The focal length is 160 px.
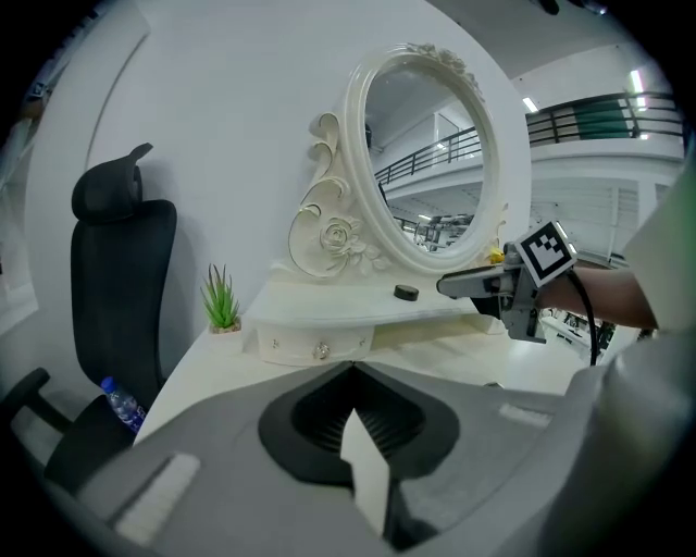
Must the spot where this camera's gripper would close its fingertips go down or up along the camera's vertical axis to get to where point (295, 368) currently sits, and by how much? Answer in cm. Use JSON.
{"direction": "down", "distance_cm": 7.6}

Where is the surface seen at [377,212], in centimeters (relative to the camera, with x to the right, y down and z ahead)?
(5.4, -12.8, 29.7)

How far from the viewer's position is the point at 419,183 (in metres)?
3.879

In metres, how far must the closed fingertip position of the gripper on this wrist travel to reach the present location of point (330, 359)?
0.137

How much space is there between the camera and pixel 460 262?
395 mm

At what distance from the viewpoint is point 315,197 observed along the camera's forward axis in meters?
0.270

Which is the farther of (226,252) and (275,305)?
(226,252)

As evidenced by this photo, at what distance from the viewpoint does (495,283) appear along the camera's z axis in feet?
0.568

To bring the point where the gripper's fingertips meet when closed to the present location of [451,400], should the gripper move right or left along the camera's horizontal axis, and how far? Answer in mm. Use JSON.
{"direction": "right", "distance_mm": 30}

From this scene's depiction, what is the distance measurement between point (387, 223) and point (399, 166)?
557.3cm

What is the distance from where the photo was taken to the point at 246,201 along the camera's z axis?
12.24 inches

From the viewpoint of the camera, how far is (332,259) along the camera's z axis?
0.305 metres

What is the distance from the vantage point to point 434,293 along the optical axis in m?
0.390

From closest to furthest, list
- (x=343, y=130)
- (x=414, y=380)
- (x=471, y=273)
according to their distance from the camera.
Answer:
(x=414, y=380) → (x=471, y=273) → (x=343, y=130)

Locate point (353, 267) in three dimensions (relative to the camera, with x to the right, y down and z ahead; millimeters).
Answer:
(9, -26, 328)

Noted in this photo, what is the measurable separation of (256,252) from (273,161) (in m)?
0.212

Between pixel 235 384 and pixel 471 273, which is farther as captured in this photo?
pixel 471 273

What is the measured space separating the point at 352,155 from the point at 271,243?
9.55 inches

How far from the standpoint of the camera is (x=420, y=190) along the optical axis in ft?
12.706

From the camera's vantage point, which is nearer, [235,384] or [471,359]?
[235,384]

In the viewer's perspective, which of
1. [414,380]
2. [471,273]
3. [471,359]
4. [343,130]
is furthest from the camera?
[471,359]

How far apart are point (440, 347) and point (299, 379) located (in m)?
0.342

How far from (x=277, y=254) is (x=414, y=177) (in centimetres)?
497.4

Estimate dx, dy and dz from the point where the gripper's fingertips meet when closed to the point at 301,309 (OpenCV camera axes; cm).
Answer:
(-7.2, -1.4, 10.2)

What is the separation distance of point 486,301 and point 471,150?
174.65 inches

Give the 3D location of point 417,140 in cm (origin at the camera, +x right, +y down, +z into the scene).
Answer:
(197.1, -407.4, 374.4)

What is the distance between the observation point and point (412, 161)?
159.54 inches
